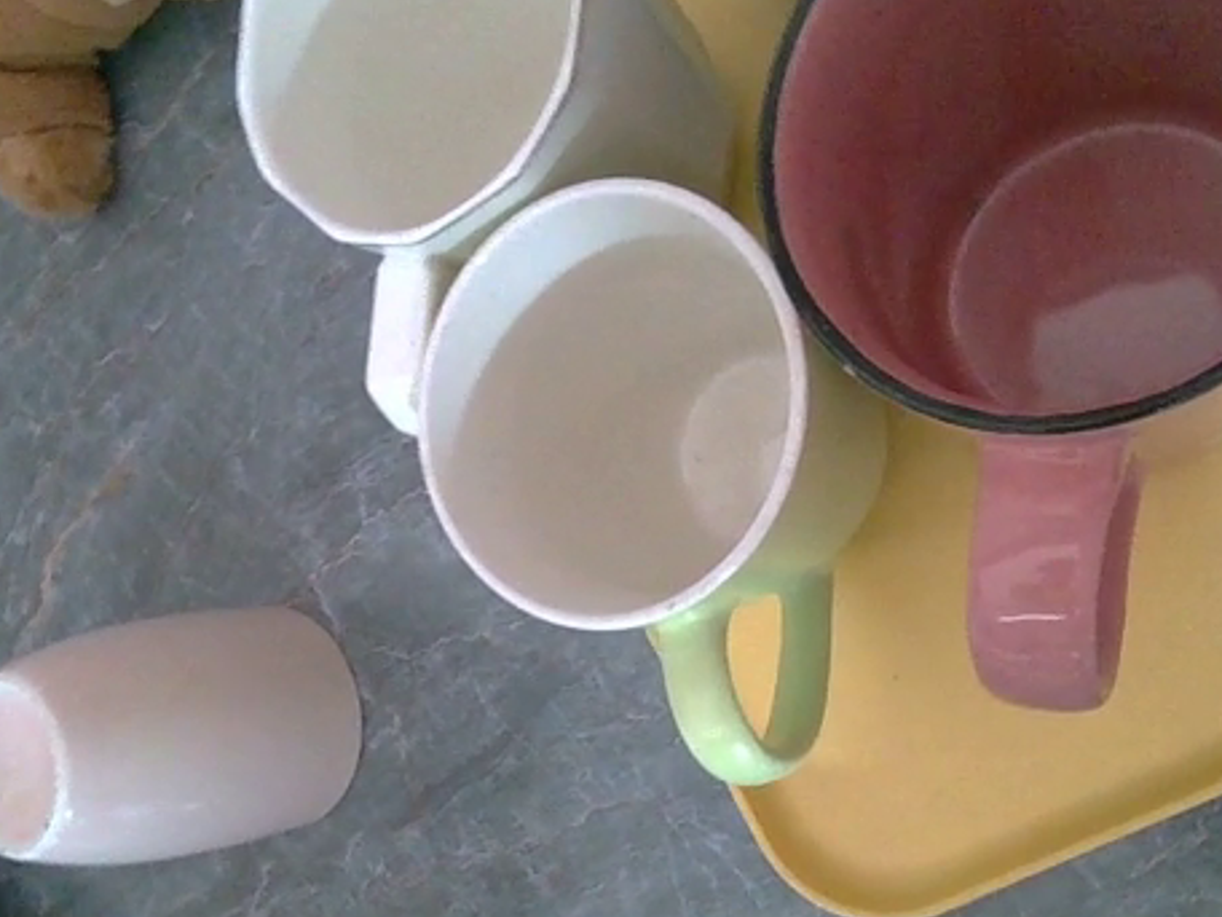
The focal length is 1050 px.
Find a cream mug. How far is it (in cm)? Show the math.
Position in the image: (422, 100)
Opposite edges: (303, 213), (688, 25)
Apparent size = √((688 - 303)² + (213 - 25)²) = 428 px
True size ≈ 9.0 cm
Depth = focal length × true size / apparent size = 1050 × 9.0 / 428 = 22.1 cm
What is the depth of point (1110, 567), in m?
0.159
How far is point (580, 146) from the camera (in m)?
0.197
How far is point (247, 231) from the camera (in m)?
0.381
